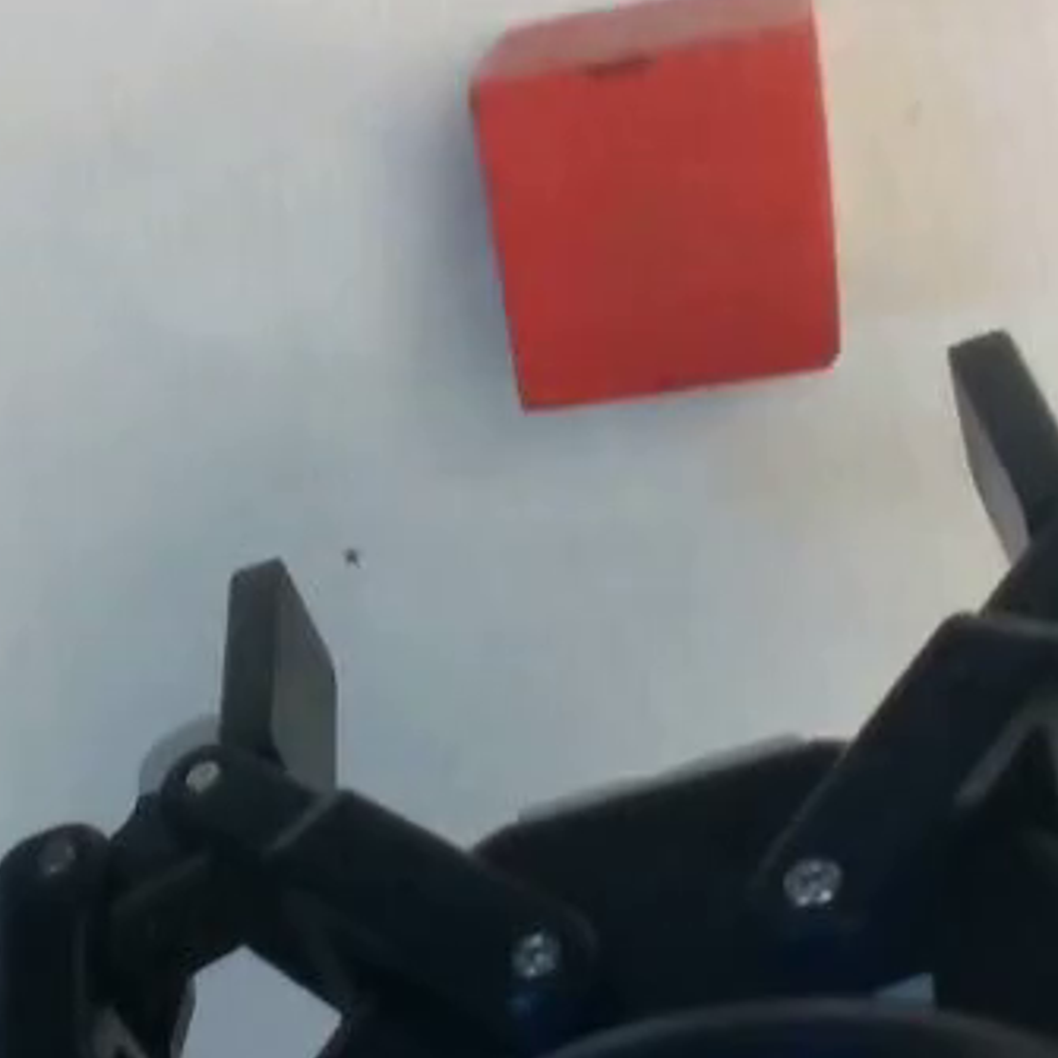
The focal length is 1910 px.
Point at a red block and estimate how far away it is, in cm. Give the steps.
Position in the image: (652, 134)
Edge pixels: (492, 219), (826, 167)
Apparent span = √((826 − 492)² + (219 − 167)²) = 338 px
Physical span ≈ 4.8 cm
Distance from the camera = focal length × physical span ÷ apparent span = 1910 × 4.8 ÷ 338 = 27.1 cm
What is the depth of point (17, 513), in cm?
37.6
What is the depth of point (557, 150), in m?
0.277
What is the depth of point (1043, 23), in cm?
30.4
